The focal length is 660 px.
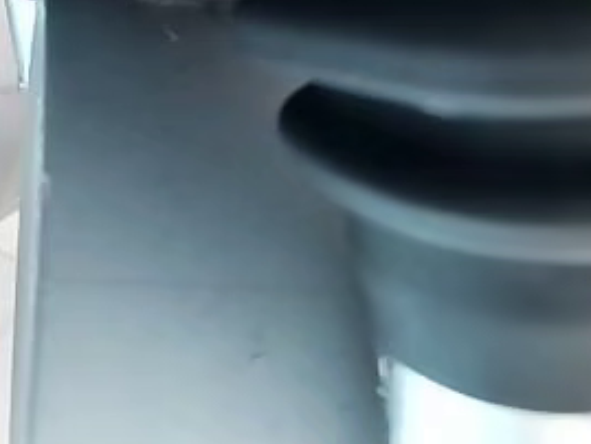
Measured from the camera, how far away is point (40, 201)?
8.0cm

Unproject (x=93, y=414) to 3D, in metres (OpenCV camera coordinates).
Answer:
(-0.026, 0.024, 0.082)

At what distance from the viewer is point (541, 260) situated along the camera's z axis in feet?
0.22

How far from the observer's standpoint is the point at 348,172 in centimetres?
7.2

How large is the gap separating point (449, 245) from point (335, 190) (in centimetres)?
1.3

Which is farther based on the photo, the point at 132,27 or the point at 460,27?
the point at 132,27

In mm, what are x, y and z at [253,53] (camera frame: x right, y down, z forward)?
(-5, -18, 72)

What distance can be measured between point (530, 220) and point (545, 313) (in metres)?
0.01

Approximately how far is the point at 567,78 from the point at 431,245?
21mm

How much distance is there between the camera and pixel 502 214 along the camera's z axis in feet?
0.21

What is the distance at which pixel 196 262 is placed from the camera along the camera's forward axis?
0.09 m

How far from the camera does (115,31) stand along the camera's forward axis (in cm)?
8.7

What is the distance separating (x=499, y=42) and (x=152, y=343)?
0.174ft

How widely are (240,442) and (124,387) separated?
1.7cm

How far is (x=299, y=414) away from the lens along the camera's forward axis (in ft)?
0.29

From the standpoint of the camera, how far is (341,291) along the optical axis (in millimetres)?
90

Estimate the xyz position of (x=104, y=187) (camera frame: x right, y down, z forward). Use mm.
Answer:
(-25, -4, 83)

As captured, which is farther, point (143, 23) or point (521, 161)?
point (143, 23)

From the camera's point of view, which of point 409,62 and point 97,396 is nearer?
point 409,62

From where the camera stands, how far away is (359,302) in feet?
0.29

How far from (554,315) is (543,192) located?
1.3 cm
